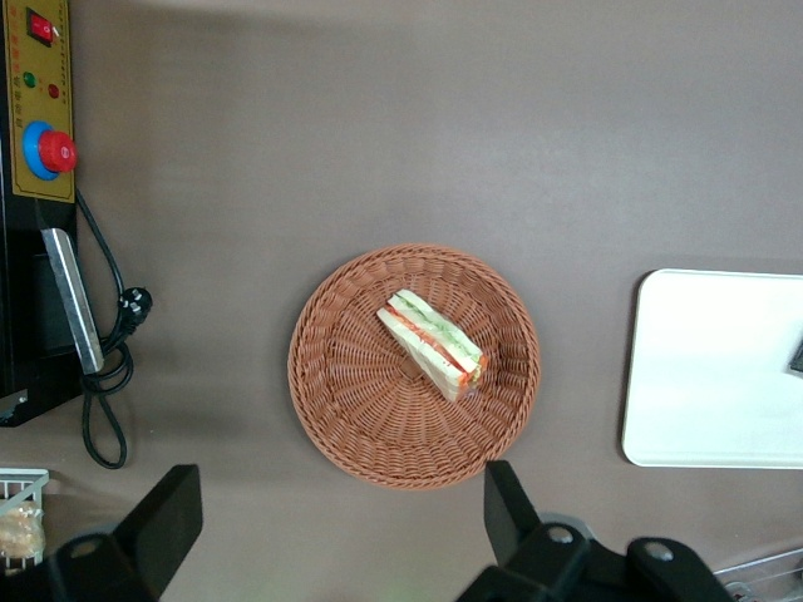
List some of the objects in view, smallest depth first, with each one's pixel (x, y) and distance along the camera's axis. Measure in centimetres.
wrapped sandwich: [439, 348], 51.5 cm
brown wicker basket: [355, 393], 60.6 cm
white rectangular tray: [712, 384], 64.6 cm

